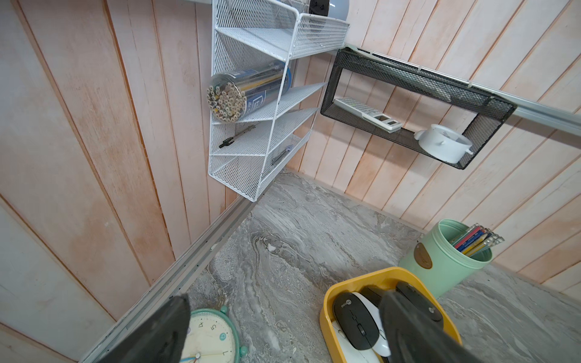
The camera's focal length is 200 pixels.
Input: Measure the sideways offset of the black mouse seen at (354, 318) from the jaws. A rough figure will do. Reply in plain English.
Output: About 12 centimeters right, I think.
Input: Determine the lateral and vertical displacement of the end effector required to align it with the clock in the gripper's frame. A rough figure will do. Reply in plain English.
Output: Move 12 centimeters left and 28 centimeters down.
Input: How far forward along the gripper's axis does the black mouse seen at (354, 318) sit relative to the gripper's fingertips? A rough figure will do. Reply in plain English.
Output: Close to 16 centimeters.
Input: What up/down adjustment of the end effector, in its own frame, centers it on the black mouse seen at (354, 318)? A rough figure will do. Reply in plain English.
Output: Around 28 centimeters down, I think.
